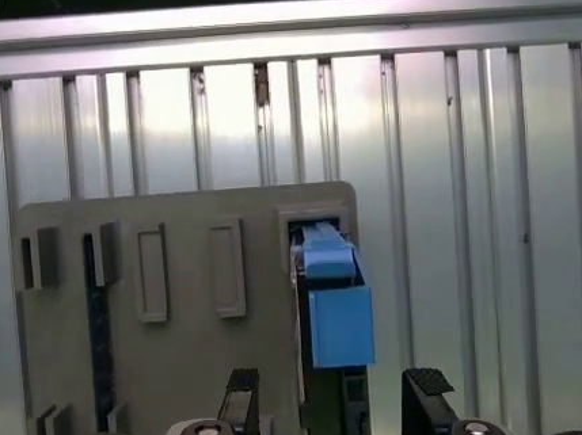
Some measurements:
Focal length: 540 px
How far away from the viewer does the spot at pixel (219, 296) sit in mm? Tell me briefly.
Answer:
Close to 323 mm.
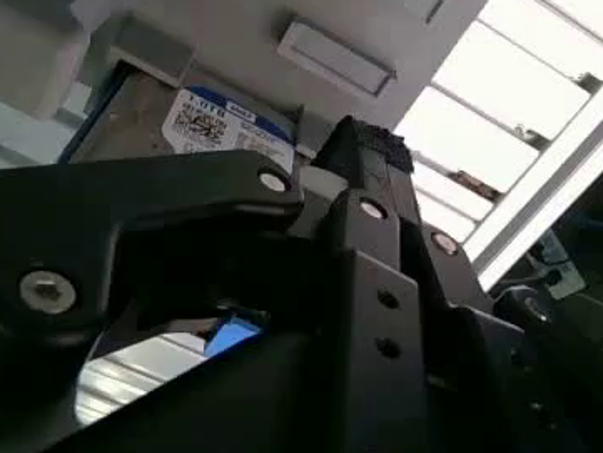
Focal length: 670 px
How far away from the viewer does the spot at pixel (532, 62) sit in mm? Tell me briefly.
Answer:
Close to 325 mm.
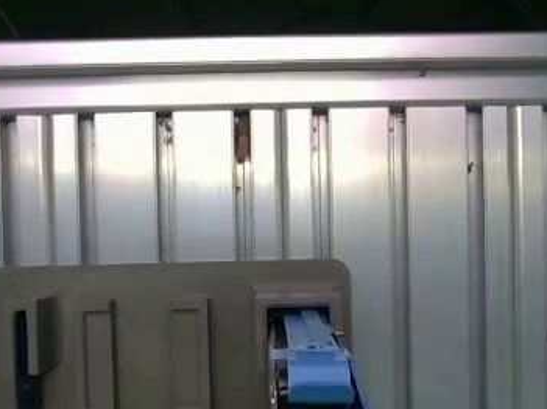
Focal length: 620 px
How far away from the viewer does the spot at pixel (404, 375) sit in mm? Tell me briefly.
Answer:
Close to 314 mm.
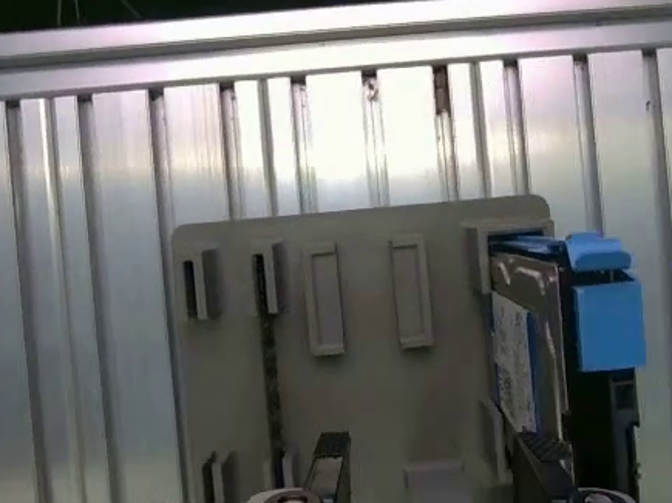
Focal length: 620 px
How far away from the viewer does the spot at pixel (453, 275) sit in mm? Tell me briefly.
Answer:
Close to 328 mm.
